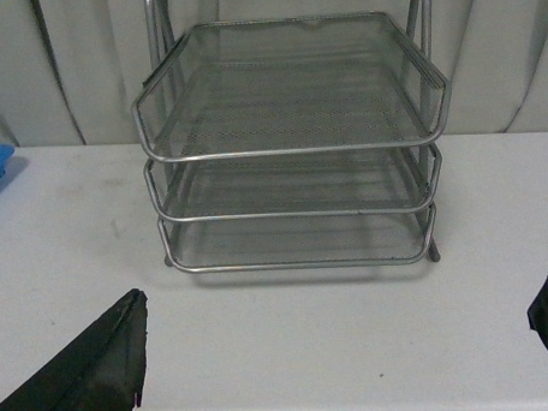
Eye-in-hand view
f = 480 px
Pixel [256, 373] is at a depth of 399 millimetres.
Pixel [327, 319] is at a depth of 444 millimetres.
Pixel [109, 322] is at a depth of 87 millimetres.
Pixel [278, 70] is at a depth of 679 millimetres.
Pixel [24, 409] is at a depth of 69 millimetres.
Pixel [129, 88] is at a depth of 686 millimetres.
